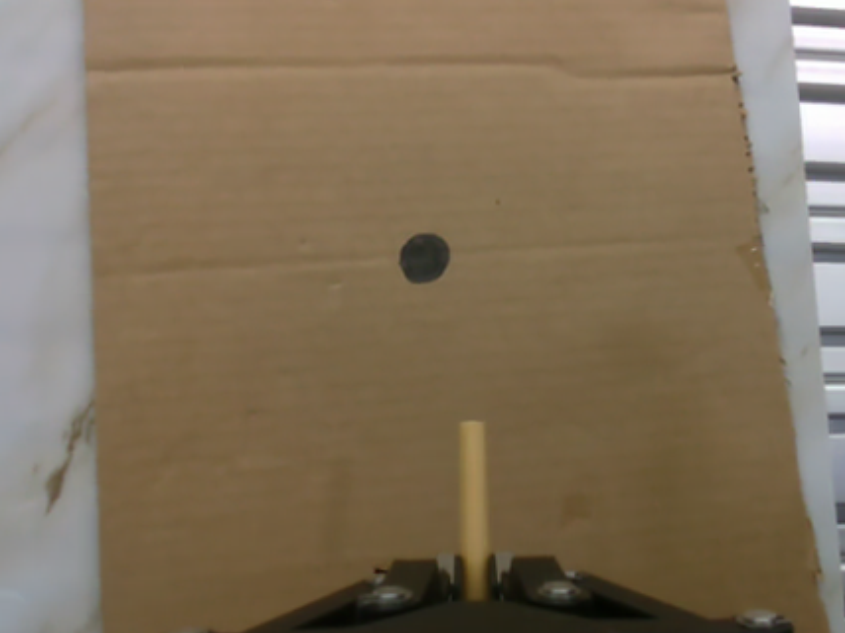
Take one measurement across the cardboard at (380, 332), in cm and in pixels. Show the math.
Real span ≈ 28.7 cm
Endpoints: (98, 333), (775, 331)
Apparent span = √((775 − 98)² + (333 − 331)²) = 677 px
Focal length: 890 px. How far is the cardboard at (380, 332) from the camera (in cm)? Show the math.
Distance from the camera = focal length × real span / apparent span = 890 × 28.7 / 677 = 37.7 cm
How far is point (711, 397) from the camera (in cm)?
39.0
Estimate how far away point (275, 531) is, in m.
0.349
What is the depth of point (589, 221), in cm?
39.4
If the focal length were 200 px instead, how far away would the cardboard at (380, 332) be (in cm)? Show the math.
Distance from the camera = focal length × real span / apparent span = 200 × 28.7 / 677 = 8.5 cm
